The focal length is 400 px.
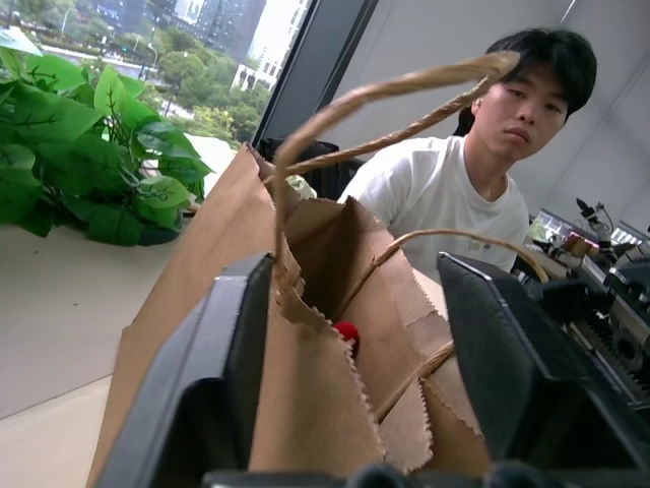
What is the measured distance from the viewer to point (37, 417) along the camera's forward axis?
0.186m

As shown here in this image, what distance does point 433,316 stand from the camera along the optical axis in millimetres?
128

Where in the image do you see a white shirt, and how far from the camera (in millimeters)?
[447, 193], 857 millimeters

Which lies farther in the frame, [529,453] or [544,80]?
[544,80]

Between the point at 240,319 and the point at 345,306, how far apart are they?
0.402 feet

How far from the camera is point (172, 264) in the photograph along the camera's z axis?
23.3cm

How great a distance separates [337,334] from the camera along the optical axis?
105 mm

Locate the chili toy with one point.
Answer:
(347, 330)

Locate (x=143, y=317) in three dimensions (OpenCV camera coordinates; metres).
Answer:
(-0.107, 0.042, 0.237)

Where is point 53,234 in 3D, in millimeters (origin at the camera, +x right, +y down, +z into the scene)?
(-220, -11, 321)

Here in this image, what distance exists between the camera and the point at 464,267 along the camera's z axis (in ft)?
0.301

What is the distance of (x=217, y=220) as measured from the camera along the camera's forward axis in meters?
0.193

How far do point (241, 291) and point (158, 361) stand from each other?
19mm

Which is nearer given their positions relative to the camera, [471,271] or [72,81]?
[471,271]

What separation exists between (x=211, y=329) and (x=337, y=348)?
0.140 feet

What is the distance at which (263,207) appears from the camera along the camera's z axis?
0.507ft

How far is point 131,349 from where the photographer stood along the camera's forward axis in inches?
8.97

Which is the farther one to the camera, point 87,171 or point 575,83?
point 575,83

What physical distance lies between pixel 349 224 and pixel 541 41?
2.277ft
